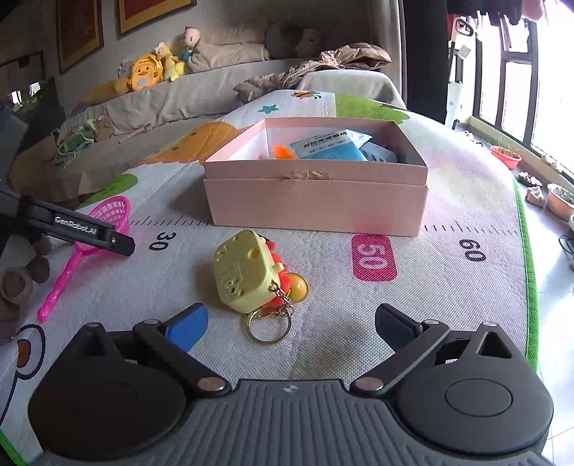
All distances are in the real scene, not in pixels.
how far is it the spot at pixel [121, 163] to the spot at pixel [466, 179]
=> 116.5cm
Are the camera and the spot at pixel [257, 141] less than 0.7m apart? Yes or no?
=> yes
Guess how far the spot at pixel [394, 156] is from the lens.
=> 27.5cm
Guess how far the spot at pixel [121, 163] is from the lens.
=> 92.7cm
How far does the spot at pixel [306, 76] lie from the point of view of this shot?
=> 66.3cm
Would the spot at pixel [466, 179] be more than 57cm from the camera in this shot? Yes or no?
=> no
